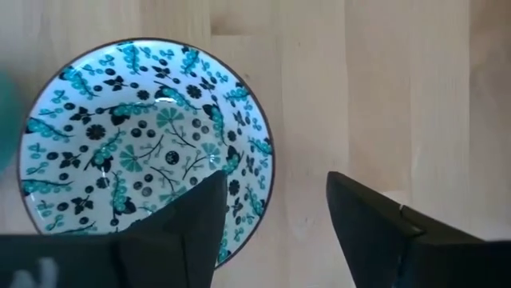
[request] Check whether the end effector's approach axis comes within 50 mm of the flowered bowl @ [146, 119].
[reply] no
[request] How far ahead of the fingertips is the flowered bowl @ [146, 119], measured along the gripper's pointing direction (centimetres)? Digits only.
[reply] 6.1
